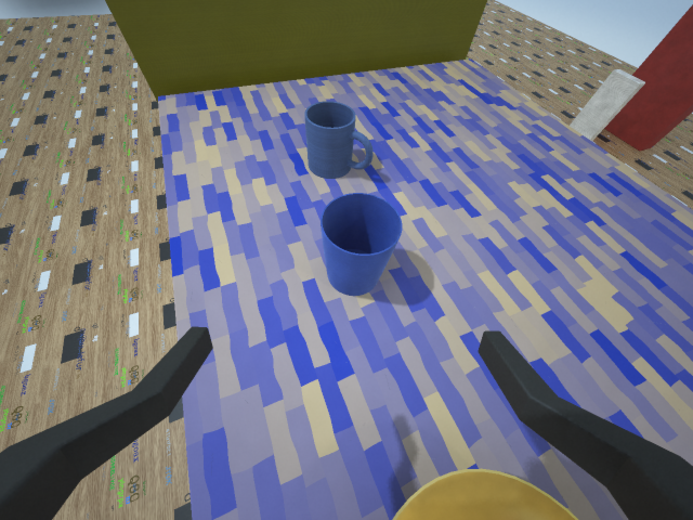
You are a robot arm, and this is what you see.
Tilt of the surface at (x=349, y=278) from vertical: 4 degrees
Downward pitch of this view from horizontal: 57 degrees
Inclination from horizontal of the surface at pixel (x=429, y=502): 48 degrees
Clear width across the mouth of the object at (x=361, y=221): 7.1 cm
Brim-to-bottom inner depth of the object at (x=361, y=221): 8.5 cm
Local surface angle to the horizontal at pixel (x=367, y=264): 87 degrees
